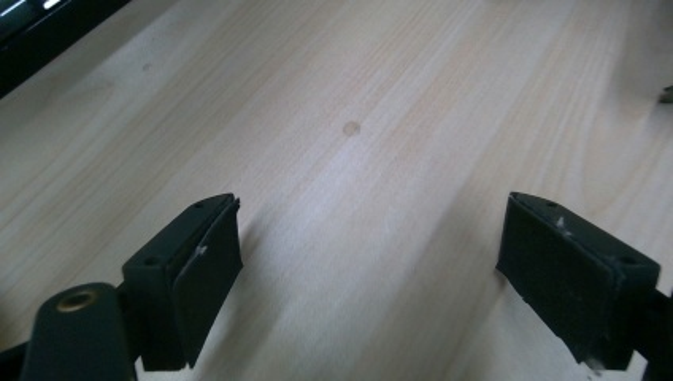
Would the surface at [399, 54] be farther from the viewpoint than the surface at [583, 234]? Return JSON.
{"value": true}

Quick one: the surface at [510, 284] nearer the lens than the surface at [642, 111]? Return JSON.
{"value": true}

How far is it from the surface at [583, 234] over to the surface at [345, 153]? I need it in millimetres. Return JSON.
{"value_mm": 72}

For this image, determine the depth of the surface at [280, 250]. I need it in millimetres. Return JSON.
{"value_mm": 106}

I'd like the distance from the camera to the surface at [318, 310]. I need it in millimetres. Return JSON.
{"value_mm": 100}

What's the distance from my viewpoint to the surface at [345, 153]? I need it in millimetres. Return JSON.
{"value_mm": 119}

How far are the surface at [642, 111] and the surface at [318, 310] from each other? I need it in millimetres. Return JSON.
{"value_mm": 135}

